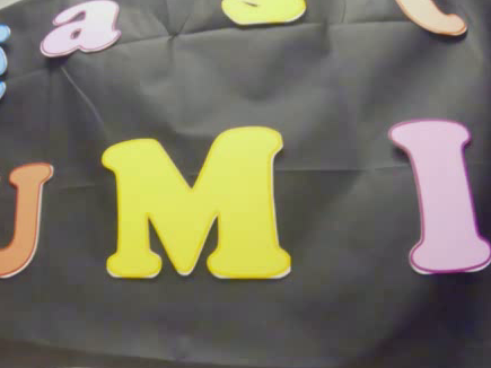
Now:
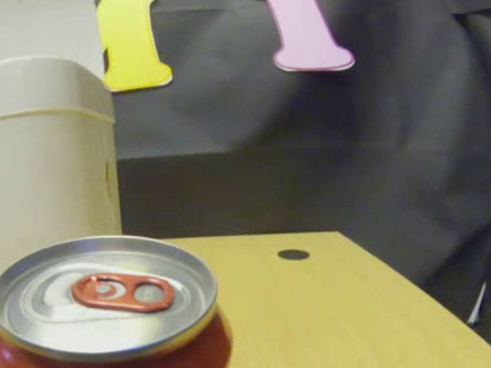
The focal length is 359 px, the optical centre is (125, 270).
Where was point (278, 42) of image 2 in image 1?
[417, 230]
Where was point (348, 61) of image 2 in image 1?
[486, 258]
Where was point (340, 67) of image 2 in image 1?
[477, 266]
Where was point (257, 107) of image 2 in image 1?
[381, 317]
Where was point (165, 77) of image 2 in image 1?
[282, 267]
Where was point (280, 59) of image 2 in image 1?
[417, 257]
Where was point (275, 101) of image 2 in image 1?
[402, 310]
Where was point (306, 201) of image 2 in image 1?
out of view
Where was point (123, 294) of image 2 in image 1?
out of view
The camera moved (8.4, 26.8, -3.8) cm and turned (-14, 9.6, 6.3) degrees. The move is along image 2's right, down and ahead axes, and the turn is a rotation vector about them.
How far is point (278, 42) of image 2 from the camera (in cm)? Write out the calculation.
Same point in image 1: (417, 230)
Lens distortion: too large to triangulate
Depth by eye ≈ 51.9 cm
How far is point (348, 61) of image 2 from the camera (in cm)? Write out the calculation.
Same point in image 1: (486, 258)
Lens distortion: too large to triangulate
Depth by eye ≈ 48.2 cm
